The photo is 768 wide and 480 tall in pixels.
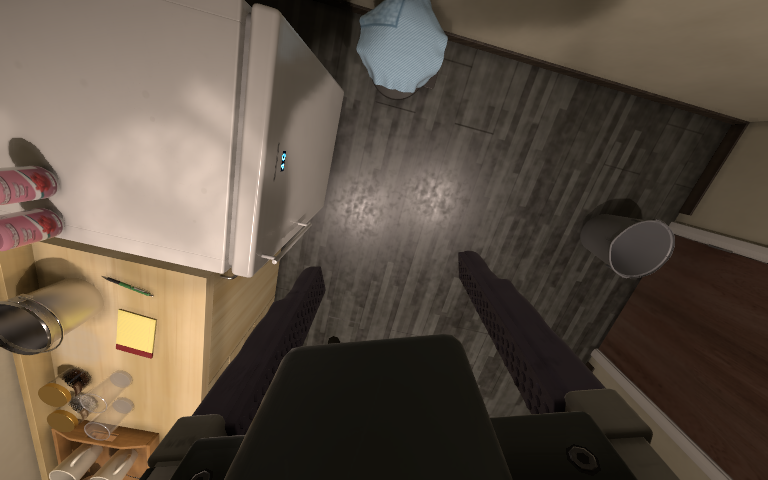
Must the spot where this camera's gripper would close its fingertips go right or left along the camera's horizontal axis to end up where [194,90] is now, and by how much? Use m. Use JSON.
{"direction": "left", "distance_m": 0.363}

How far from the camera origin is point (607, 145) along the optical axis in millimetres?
1354

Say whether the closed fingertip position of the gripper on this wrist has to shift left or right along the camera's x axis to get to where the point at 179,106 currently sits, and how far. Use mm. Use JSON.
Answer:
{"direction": "left", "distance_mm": 399}

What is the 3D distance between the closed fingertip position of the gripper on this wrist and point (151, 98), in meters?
0.648

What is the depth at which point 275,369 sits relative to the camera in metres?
0.096

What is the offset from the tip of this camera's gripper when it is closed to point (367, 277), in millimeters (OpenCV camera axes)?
(-98, 196, 1430)

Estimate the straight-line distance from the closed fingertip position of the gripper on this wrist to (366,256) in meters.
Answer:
1.393

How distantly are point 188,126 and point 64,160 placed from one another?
279 millimetres

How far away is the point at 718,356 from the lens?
1181mm

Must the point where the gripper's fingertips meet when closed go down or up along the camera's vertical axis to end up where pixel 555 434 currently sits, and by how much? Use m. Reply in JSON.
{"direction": "down", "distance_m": 0.017}

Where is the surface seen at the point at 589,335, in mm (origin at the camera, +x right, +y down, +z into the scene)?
(1264, 587, 1713)

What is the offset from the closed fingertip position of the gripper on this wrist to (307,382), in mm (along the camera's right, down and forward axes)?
(-15, 2, -126)

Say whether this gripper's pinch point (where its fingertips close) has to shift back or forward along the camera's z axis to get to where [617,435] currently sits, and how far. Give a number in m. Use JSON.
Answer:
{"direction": "back", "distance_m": 0.109}

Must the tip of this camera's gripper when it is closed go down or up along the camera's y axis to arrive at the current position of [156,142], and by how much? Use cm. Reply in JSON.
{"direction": "up", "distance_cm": 21.5}

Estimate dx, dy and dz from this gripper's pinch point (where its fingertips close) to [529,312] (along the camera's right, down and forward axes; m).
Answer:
(0.049, 0.007, -0.066)

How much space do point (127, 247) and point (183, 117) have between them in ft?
1.093

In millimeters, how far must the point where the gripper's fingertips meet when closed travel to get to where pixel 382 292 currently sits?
1489

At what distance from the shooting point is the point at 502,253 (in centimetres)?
154.2

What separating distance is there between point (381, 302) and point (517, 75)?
4.373 ft

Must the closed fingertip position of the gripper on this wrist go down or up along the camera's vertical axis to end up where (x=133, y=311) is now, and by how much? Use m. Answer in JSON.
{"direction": "down", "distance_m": 0.188}
